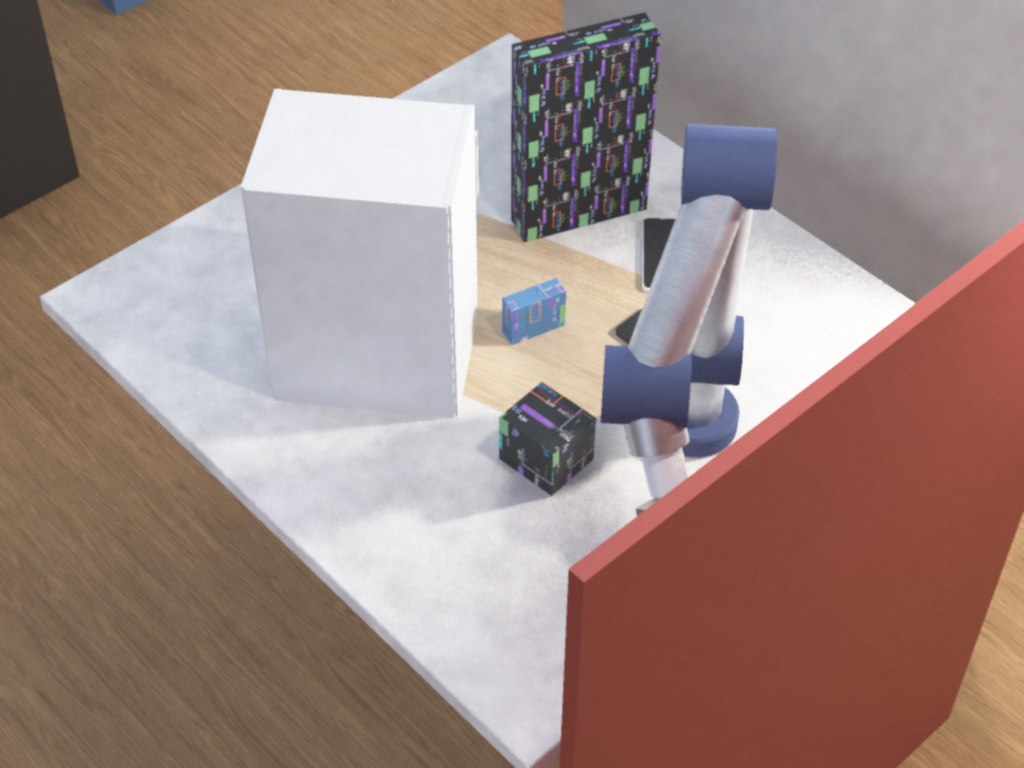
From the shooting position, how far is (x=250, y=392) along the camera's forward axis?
2.277 m

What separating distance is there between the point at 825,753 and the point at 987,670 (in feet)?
1.979

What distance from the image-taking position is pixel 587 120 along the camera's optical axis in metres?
2.342

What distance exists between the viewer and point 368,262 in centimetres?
205.8

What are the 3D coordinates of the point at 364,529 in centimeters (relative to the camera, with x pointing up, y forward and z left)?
(-17.7, 212.9, 18.0)

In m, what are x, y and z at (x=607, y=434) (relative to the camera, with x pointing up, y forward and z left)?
(-0.065, 2.231, -0.122)

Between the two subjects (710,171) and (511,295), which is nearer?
(710,171)

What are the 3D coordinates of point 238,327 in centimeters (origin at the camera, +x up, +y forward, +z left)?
(7.6, 235.5, 36.9)

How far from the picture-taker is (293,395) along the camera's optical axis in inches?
88.82

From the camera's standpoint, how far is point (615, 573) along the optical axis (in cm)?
158.2

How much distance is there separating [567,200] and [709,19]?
400 millimetres

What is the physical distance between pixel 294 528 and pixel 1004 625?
1.430m

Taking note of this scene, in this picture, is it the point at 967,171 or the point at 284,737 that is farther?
the point at 284,737

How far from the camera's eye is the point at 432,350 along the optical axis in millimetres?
2158

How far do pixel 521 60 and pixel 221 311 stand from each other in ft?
1.747

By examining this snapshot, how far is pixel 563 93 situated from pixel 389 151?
0.345m

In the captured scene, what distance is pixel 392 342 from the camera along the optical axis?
215.6cm

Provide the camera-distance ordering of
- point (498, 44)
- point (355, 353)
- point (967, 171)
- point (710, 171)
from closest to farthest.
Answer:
point (710, 171) → point (355, 353) → point (967, 171) → point (498, 44)

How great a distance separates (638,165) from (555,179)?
127 mm

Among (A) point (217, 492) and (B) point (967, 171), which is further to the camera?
(A) point (217, 492)

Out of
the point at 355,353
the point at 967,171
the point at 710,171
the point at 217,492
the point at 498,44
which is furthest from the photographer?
the point at 217,492

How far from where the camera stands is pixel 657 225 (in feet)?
8.132

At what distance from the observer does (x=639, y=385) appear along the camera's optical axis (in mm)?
1867
